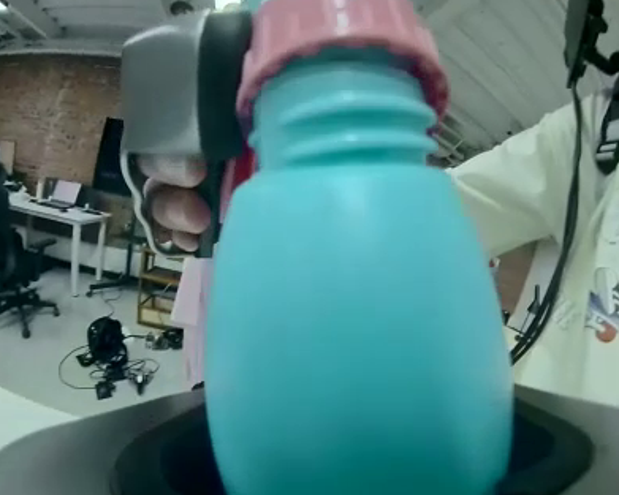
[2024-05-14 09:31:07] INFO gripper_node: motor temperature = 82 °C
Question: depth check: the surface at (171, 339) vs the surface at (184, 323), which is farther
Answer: the surface at (171, 339)

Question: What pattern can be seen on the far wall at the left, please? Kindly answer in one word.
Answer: Brick

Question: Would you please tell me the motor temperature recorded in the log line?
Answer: 82 °C

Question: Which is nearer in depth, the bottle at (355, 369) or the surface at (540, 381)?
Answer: the bottle at (355, 369)

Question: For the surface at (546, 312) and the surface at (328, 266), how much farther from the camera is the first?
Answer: 9.2 centimeters

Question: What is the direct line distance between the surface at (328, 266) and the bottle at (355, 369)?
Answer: 2.1 centimeters

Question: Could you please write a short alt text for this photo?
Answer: A close-up of an object held up to the camera in an office-like room with a brick wall and white desk.

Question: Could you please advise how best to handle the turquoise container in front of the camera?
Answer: Grip it gently but firmly around its wide body and keep it upright in case there is anything inside.

